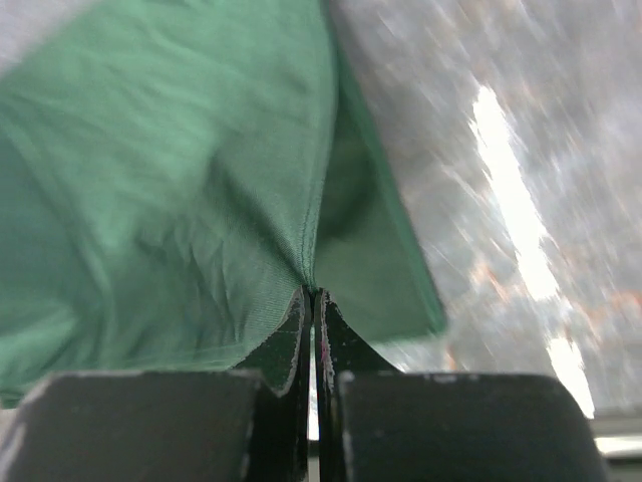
The spot at 217,223 appears at a camera distance of 25.8 cm.
The spot at 380,333 lies at a distance from the spot at 466,35 of about 17.4 cm.
When the spot at 92,448 and the spot at 290,103 are compared by distance to the camera, the closer is the spot at 92,448.
